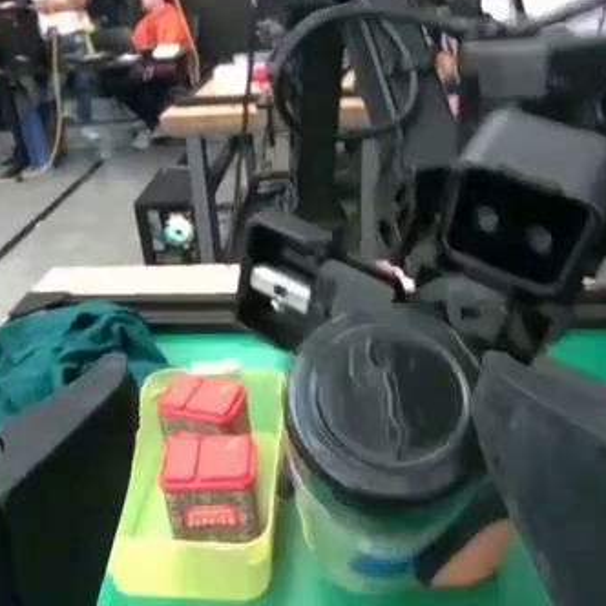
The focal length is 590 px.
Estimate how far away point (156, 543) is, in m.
0.37
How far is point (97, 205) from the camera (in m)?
3.70
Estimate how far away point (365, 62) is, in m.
0.37
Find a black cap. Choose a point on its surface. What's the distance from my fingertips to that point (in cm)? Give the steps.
Where the fingertips would meet: pixel (305, 386), depth ≈ 11.0 cm
Black cap: pixel (376, 407), depth ≈ 12.3 cm
Ahead = object depth - fingertip depth = 12.3 - 11.0 = 1.3 cm
Right of the fingertips ≈ 1.6 cm
Down from the fingertips ≈ 0.7 cm
Total distance = √(ahead² + right² + down²) = √(1.3² + 1.6² + 0.7²) = 2.2 cm
